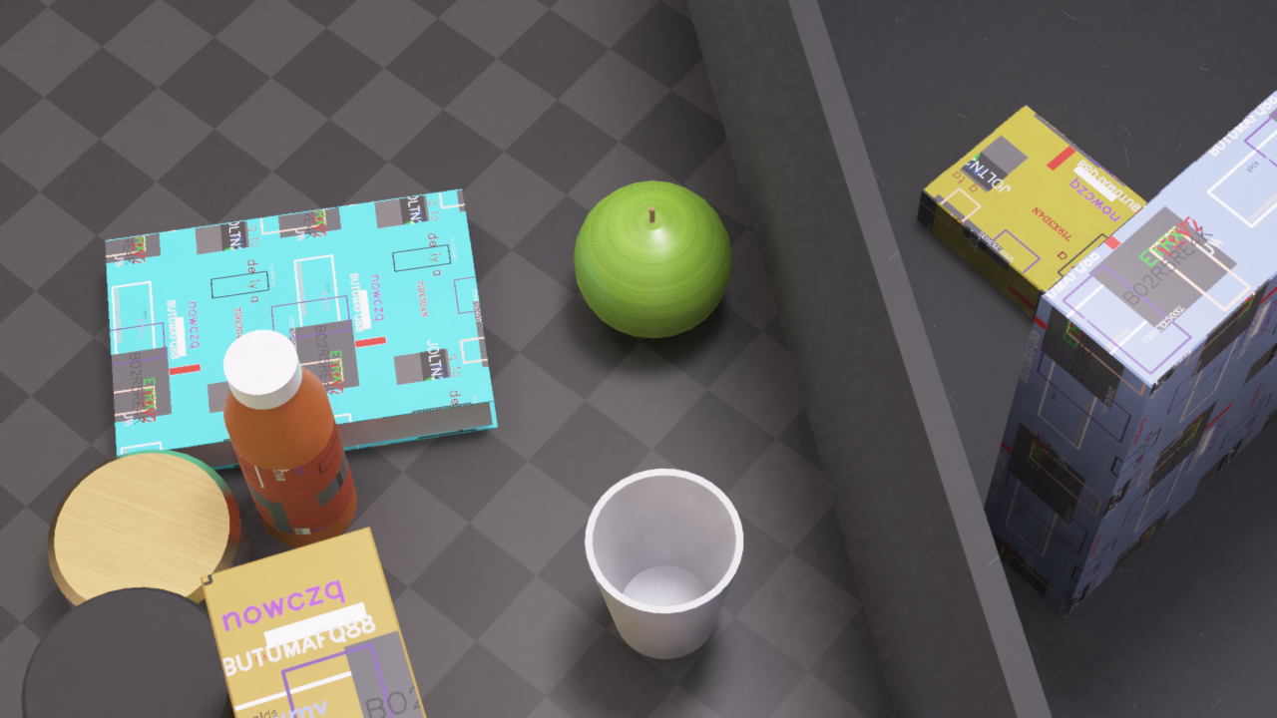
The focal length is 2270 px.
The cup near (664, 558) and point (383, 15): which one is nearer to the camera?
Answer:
The cup near (664, 558)
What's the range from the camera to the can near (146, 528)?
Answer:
0.997 m
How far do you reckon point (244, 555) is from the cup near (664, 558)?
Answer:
0.187 m
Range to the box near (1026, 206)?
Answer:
1.076 m
